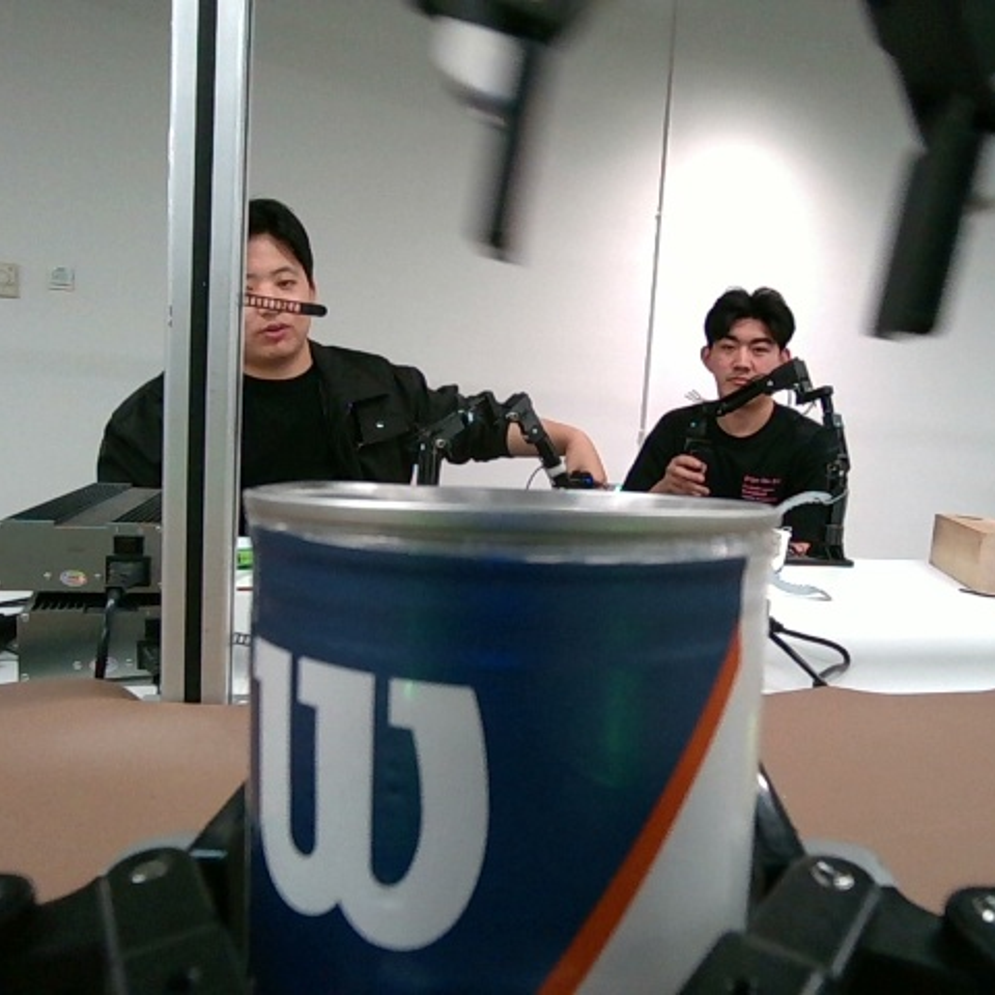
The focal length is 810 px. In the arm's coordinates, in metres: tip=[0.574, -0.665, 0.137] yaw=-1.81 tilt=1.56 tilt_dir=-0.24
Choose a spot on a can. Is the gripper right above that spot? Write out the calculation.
Can: pixel (519, 726)
Where the gripper would land: below the picture
Offset right in the picture: about 0.002 m
Offset up in the picture: about -0.076 m, ignoring height (the point only appears above the landing spot because of the viewpoint)
Picture right, in the arm's axes = (cos(yaw), sin(yaw)) = (cos(-1.81), sin(-1.81)) = (-0.237, -0.972)
Picture up, in the arm's axes = (-sin(yaw), cos(yaw)) = (0.972, -0.237)
Move = offset right * picture right + offset up * picture up = 0.002 * (-0.237, -0.972) + (-0.076) * (0.972, -0.237) = (-0.074, 0.016) m
Target = tip + move = (0.574, -0.665) + (-0.074, 0.016) = (0.500, -0.649) m
Length of the move = sqrt((-0.074)^2 + 0.016^2) = 0.076 m
Lined up (within 0.02 m)? 0.076 >= 0.02, so no
